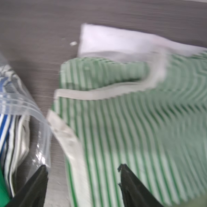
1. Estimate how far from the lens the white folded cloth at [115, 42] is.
0.19 metres
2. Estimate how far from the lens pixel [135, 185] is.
0.07 metres
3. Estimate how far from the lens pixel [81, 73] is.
0.17 metres
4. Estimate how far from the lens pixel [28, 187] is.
0.07 metres
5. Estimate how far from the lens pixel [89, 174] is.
0.14 metres
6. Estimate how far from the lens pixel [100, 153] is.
0.15 metres
